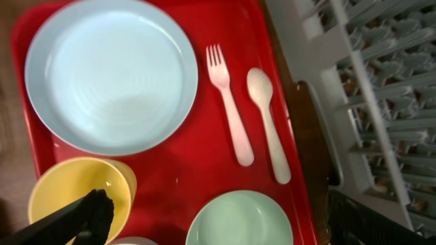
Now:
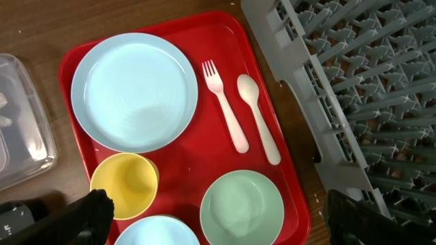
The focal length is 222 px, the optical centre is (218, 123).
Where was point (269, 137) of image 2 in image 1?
[279, 149]
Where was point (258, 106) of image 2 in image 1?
[270, 110]
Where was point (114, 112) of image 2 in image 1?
[85, 98]
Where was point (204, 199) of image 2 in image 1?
[194, 222]
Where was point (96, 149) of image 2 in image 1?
[56, 144]
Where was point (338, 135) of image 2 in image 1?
[368, 157]
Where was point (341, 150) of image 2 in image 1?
[370, 175]
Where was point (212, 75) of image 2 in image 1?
[218, 64]
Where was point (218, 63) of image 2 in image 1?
[226, 51]
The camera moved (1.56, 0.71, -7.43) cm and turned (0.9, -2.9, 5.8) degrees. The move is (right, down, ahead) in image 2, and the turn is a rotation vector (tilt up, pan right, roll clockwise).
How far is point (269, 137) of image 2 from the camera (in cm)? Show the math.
In image 1: (279, 149)
Lens distortion: small
Corrected for the turn = (279, 149) rotated by (-0.9, 2.9, -5.8) degrees = (294, 146)
Parallax in x = 294 − 269 = 25 px
Pixels from centre = 294 − 218 = 76 px
Depth = (focal length × move right − pixels from centre × move ahead) / parallax = (222 × 1.56 − 76 × (-7.43)) / 25 = (346.32 − (-564.68)) / 25 = 911 / 25 = 36.4 cm
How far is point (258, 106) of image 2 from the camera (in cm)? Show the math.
In image 1: (270, 110)
Lens distortion: small
Corrected for the turn = (270, 110) rotated by (-0.9, 2.9, -5.8) degrees = (280, 108)
Parallax in x = 280 − 258 = 22 px
Pixels from centre = 280 − 218 = 62 px
Depth = (focal length × move right − pixels from centre × move ahead) / parallax = (222 × 1.56 − 62 × (-7.43)) / 22 = (346.32 − (-460.66)) / 22 = 806.98 / 22 = 36.7 cm
